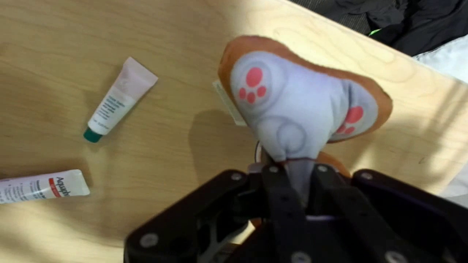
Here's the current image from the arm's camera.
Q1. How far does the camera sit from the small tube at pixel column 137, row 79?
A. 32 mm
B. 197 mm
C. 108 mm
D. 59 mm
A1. B.

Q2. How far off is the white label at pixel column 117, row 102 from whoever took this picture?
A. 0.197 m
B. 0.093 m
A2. A.

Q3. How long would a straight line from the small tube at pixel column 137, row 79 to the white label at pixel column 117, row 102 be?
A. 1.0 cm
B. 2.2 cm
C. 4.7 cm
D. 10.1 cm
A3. B.

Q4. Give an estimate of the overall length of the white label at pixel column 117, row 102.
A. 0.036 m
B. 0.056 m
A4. A.

